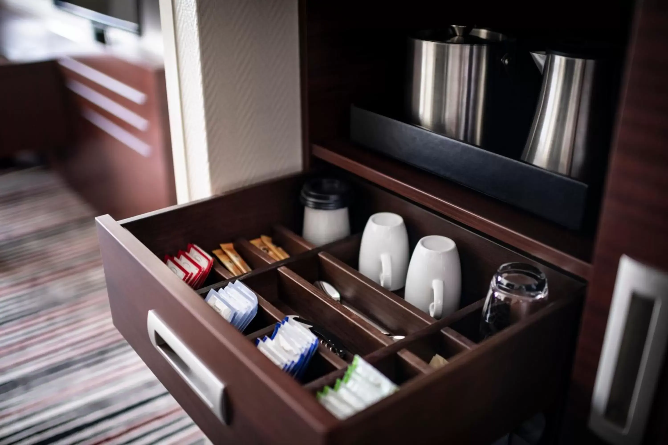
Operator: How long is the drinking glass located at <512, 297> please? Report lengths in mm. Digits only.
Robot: 108
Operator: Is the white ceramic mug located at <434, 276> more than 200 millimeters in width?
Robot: no
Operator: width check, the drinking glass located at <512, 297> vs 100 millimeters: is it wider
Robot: no
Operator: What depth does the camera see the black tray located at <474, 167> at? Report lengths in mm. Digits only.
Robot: 1191
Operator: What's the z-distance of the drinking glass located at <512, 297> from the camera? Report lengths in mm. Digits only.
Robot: 1105
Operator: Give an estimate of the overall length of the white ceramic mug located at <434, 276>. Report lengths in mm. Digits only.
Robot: 106
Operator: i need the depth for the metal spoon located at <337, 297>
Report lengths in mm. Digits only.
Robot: 1256
